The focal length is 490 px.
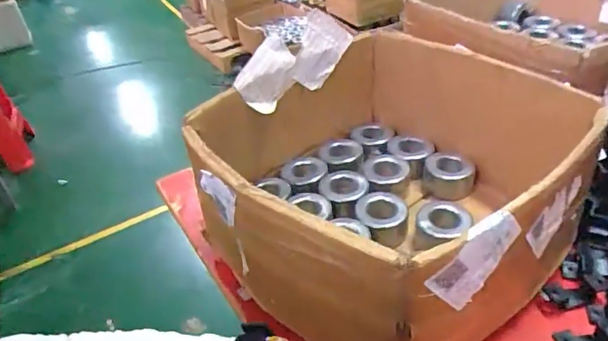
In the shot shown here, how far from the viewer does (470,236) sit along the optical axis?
1.111 feet

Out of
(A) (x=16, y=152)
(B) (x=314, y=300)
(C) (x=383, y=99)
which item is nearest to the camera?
(B) (x=314, y=300)

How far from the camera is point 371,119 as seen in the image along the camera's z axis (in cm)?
71.8

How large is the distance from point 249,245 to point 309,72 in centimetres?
26.9

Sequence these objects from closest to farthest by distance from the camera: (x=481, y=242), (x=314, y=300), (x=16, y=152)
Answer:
(x=481, y=242), (x=314, y=300), (x=16, y=152)

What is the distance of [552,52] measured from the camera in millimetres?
591

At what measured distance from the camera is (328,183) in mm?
623

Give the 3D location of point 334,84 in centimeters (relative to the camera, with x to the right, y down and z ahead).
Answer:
(4.1, -11.6, 65.5)

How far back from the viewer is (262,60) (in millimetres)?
586

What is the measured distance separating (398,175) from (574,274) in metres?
0.224

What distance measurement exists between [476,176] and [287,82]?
0.866 feet

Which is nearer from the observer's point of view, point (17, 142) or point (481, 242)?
point (481, 242)

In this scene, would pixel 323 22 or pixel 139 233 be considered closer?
pixel 323 22

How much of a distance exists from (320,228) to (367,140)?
350 millimetres

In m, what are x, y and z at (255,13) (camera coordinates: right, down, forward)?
(-0.270, -0.874, 2.707)

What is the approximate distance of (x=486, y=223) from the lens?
1.147ft

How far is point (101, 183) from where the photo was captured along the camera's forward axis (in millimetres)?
2646

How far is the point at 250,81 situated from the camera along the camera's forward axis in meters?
0.580

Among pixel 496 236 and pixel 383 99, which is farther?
pixel 383 99

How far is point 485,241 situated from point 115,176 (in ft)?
8.710

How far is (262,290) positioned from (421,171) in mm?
298

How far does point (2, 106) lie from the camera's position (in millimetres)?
2258

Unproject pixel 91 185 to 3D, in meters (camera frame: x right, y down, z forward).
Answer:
(-1.145, 0.079, 2.617)
